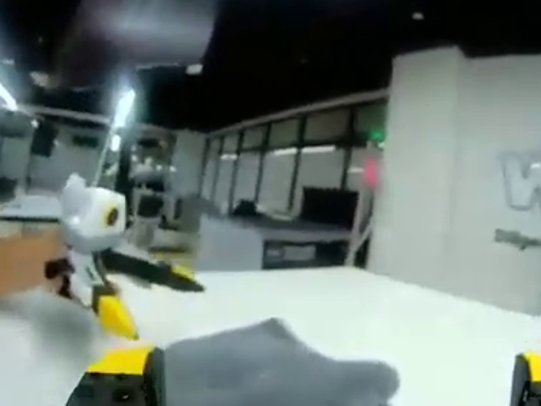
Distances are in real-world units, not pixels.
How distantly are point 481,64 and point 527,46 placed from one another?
527 millimetres

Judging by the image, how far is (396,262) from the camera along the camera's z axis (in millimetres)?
2592

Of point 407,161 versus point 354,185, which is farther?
point 354,185

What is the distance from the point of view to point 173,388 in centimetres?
22.7

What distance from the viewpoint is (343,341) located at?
43.4cm

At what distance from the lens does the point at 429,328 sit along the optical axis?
1.612ft

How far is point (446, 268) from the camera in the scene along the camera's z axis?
234.7 centimetres

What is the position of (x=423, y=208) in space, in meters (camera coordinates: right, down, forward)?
(1.332, 0.037, 2.434)

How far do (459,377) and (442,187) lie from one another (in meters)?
2.375

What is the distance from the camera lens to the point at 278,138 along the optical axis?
17.188ft

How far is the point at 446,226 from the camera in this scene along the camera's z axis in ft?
7.531

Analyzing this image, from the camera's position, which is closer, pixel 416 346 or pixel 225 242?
pixel 416 346

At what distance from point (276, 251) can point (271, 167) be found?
3.060 metres

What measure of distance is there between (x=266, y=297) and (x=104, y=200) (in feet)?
1.354

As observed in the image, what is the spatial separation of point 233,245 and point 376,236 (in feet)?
4.395

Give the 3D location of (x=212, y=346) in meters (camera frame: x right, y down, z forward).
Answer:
(-0.065, 0.145, 0.288)

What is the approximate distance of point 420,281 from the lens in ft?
7.844

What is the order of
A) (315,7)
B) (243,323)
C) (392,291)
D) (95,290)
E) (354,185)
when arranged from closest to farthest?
1. (95,290)
2. (243,323)
3. (392,291)
4. (315,7)
5. (354,185)

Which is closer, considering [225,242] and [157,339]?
[157,339]

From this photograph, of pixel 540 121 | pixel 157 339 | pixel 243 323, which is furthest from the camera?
pixel 540 121

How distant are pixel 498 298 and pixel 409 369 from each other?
2.357 meters

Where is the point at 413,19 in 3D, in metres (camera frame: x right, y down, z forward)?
(1.215, -1.719, 2.209)

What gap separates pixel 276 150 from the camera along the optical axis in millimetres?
5244
